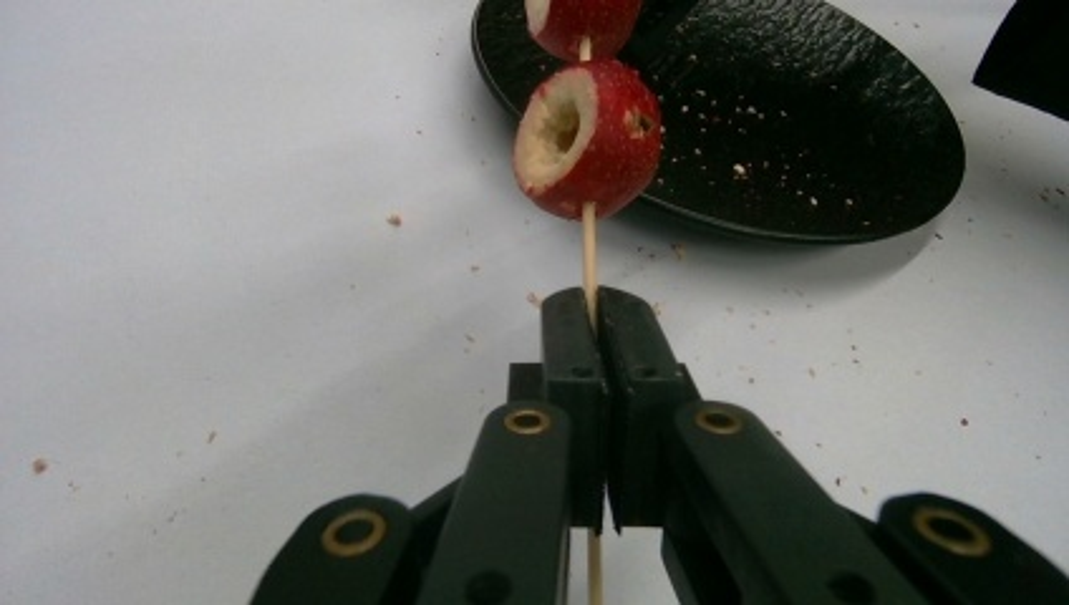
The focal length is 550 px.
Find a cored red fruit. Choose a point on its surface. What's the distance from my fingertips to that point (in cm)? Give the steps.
Where the fingertips would meet: at (581, 339), depth ≈ 11.4 cm
Cored red fruit: at (588, 137), depth ≈ 8.6 cm
Ahead = object depth − fingertip depth = 8.6 − 11.4 = -2.8 cm
Right of the fingertips ≈ -0.1 cm
Down from the fingertips ≈ -3.4 cm
Total distance = √(ahead² + right² + down²) = √((-2.8)² + (-0.1)² + (-3.4)²) = 4.4 cm
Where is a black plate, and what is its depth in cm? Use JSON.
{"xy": [815, 157], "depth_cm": 22.2}
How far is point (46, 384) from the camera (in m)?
0.134
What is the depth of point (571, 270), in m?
0.180
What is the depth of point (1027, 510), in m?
0.152
